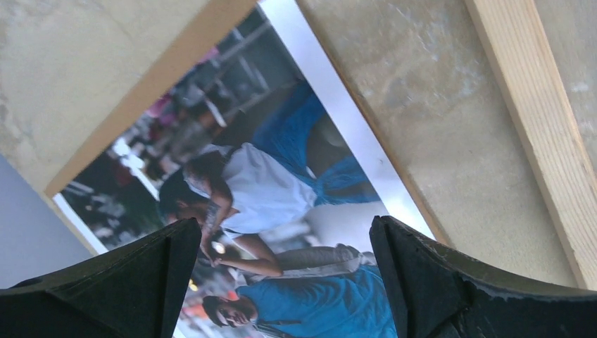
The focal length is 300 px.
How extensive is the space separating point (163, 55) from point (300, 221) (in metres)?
0.137

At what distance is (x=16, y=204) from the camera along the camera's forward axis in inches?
12.36

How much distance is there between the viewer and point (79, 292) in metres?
0.069

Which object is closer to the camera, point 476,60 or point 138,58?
point 476,60

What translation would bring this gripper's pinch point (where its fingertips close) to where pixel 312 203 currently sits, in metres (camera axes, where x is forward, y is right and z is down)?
(0.047, 0.014, -0.005)

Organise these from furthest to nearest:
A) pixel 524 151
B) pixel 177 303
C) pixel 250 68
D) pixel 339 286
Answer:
pixel 339 286
pixel 250 68
pixel 524 151
pixel 177 303

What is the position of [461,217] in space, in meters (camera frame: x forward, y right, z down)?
(0.170, 0.089, 0.025)

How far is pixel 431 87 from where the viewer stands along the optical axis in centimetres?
14.7

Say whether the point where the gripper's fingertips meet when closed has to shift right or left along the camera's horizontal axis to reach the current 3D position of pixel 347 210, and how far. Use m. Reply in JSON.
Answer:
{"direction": "right", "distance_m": 0.035}

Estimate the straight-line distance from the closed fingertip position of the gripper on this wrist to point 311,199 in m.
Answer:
0.049

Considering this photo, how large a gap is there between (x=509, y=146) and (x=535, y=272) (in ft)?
0.259

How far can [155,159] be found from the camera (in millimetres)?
225

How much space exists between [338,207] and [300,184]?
27 millimetres

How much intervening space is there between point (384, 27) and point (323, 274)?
0.541 feet

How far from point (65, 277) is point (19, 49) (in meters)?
0.249

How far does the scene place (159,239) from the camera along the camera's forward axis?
4.28 inches

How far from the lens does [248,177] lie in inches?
8.02

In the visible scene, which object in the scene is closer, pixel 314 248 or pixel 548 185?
pixel 548 185

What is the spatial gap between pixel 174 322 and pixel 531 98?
7.15 inches

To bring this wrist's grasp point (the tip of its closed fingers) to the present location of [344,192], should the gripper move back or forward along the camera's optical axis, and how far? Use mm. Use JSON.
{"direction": "forward", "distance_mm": 36}

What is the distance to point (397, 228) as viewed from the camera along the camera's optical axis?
124 mm

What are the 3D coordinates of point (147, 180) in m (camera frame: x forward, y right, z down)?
(0.237, -0.123, 0.007)

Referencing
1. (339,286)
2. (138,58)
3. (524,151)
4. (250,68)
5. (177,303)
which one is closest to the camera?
(177,303)

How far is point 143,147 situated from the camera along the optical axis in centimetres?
22.3

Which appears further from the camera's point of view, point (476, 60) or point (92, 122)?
point (92, 122)

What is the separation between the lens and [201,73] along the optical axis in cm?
18.1

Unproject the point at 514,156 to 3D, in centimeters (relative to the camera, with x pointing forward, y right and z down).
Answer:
(14.8, 10.4, -0.8)
